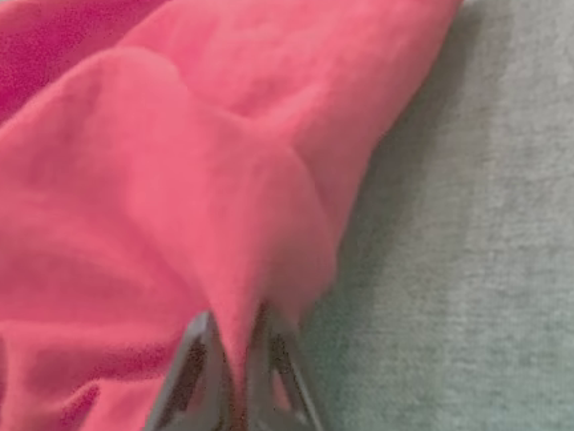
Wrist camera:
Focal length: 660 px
- closer to camera: pixel (400, 3) or the red cloth located at (72, 197)?
- The red cloth located at (72, 197).
- Using depth, how far is pixel (380, 242) from the red cloth located at (72, 197)? A rough figure will do.
- Approximately 2 in.
- From the camera, how far is pixel (368, 144)? A rough figure will do.
- Approximately 5 in.
- Which has the lower depth value, pixel (290, 377) or pixel (294, 17)?
- Pixel (290, 377).
